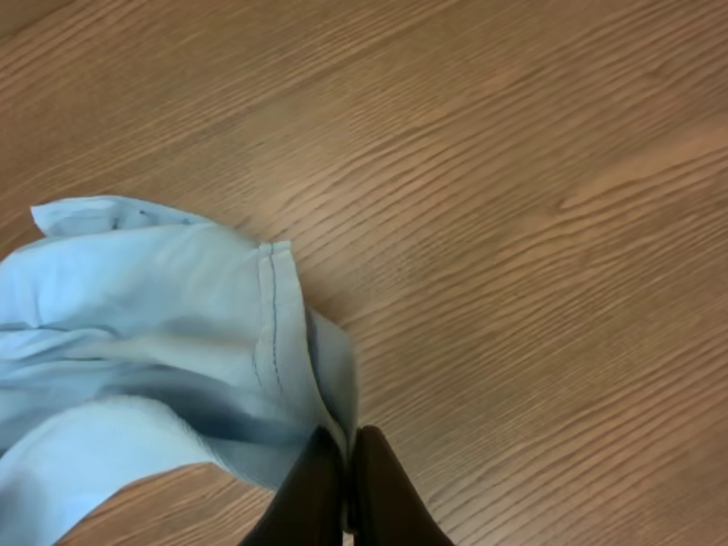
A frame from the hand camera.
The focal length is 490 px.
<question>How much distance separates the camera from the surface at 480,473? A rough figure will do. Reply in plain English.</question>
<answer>The camera is separated from the surface at 480,473 by 42 centimeters.</answer>
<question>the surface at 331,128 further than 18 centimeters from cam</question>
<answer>Yes</answer>
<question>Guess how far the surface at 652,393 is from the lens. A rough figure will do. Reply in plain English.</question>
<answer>The surface at 652,393 lies at roughly 43 centimeters from the camera.</answer>
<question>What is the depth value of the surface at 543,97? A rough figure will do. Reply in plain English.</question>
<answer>Looking through the camera, the surface at 543,97 is about 45 centimeters away.</answer>
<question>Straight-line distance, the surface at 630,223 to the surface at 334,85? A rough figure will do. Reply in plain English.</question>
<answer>As the crow flies, the surface at 630,223 to the surface at 334,85 is 29 centimeters.</answer>
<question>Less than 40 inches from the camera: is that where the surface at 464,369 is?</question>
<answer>Yes</answer>
